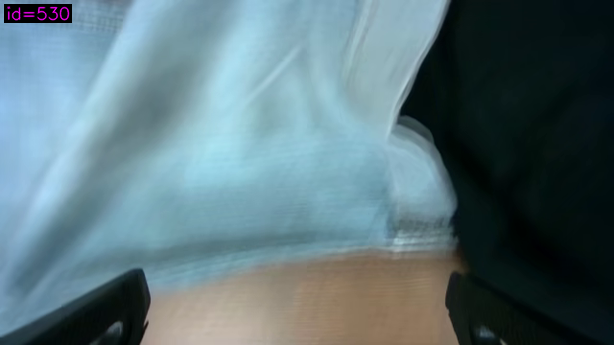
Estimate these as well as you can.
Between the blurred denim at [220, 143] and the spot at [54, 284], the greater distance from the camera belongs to the spot at [54, 284].
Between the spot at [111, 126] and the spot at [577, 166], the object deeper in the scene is the spot at [111, 126].
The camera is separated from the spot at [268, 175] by 20.1cm.
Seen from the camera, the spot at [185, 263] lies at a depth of 21.8cm.
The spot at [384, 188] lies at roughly 18.9cm from the camera.
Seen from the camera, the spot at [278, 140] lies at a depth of 19.8cm.
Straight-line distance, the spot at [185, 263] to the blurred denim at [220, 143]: 8.9cm.
